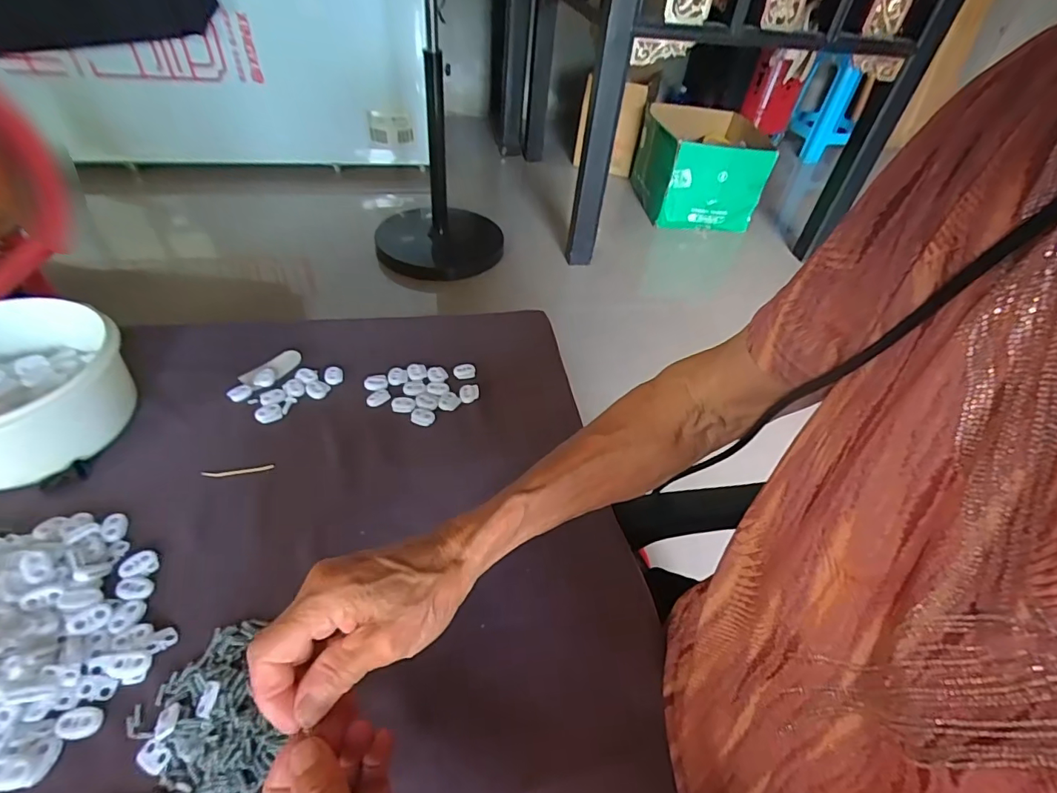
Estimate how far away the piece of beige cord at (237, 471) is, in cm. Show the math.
Edge pixels: (200, 475), (274, 466)
Real size ≈ 6.2 cm
Size in pixels = √((274 - 200)² + (475 - 466)²) = 75 px
Focal length ≈ 510 px
Depth = focal length · real size / size in pixels = 510 · 6.2 / 75 = 42.2 cm
